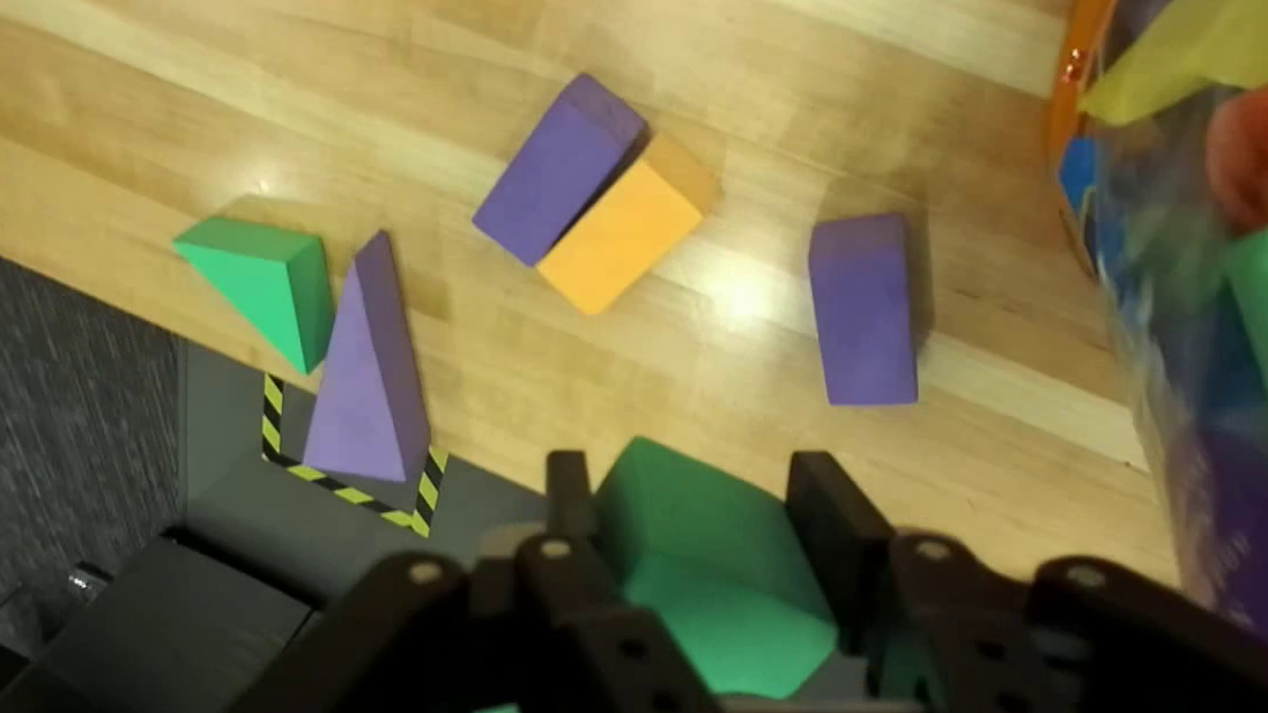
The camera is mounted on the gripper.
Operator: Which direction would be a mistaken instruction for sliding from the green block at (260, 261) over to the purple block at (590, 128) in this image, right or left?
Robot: left
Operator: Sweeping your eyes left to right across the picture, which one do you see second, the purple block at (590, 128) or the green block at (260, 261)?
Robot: the purple block
